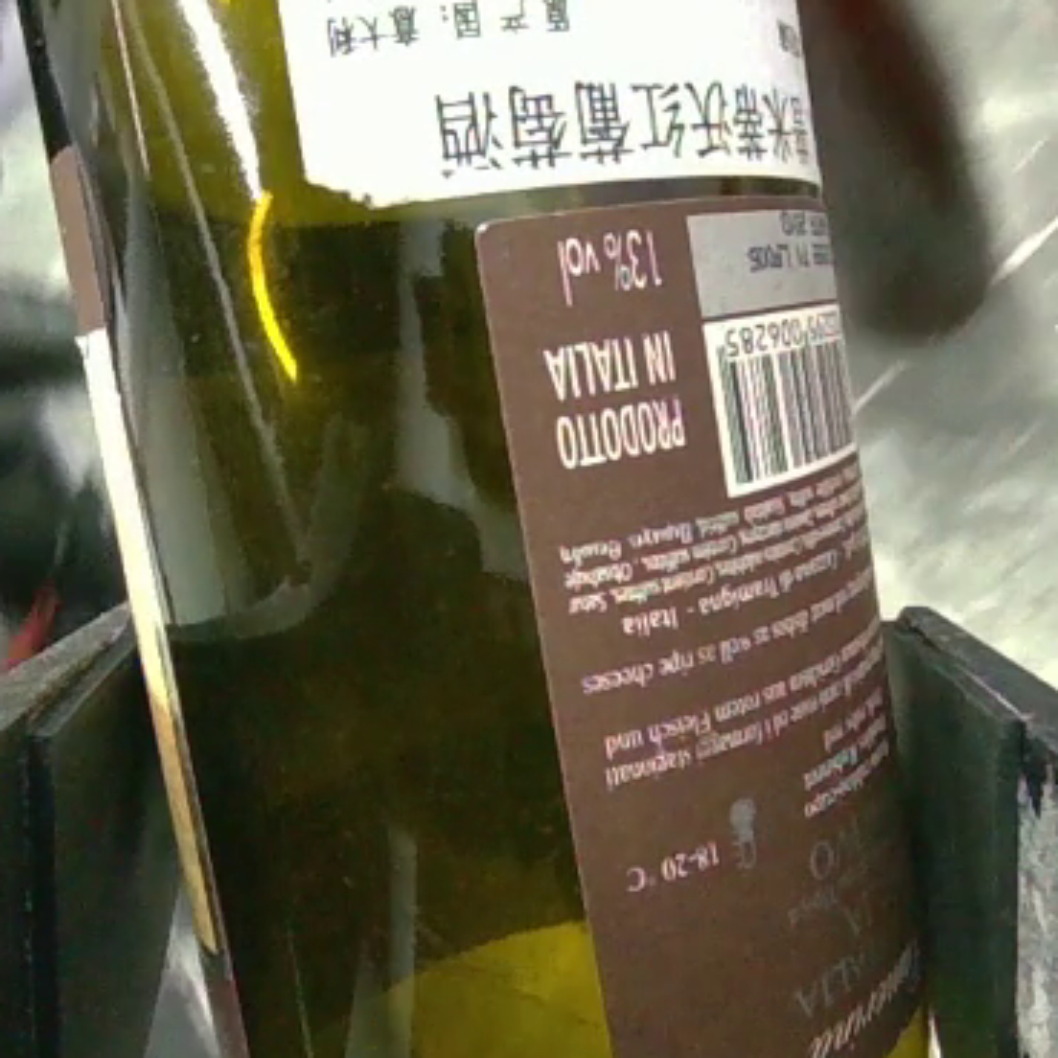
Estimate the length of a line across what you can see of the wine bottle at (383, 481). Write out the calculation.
Physical size ≈ 6.3 cm
Edges: (120, 518), (849, 418)
Size in the image = sqrt((849 - 120)^2 + (518 - 418)^2) = 736 px
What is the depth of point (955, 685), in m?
0.110
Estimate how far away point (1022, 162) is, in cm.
48.5
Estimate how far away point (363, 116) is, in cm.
9.0
